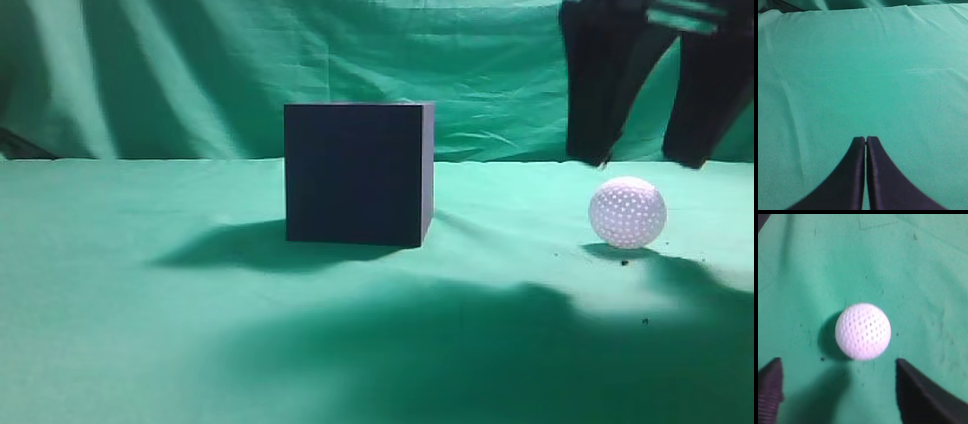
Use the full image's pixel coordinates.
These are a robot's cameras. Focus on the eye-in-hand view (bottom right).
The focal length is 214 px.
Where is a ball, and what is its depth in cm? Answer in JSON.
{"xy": [863, 330], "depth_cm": 14.3}
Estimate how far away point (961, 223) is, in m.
0.170
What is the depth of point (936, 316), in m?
0.175
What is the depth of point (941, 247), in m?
0.172
